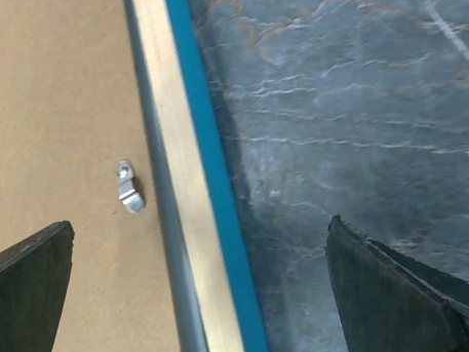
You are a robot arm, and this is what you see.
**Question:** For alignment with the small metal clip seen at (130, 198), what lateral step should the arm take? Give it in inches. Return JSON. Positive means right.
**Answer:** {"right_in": -1.1}

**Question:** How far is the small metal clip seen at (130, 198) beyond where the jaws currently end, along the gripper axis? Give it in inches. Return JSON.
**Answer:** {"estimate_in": 1.1}

